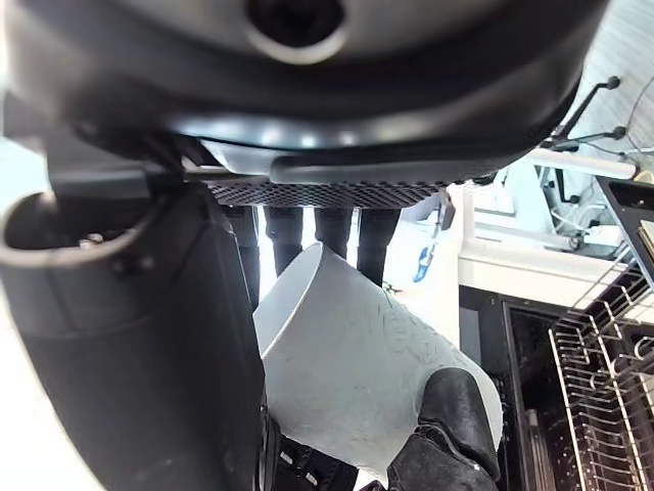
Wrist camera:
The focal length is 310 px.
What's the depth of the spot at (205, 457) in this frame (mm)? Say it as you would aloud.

Sixty millimetres

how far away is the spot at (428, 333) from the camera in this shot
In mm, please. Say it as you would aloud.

One hundred fourteen millimetres

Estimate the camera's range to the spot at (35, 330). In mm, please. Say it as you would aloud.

Forty-three millimetres

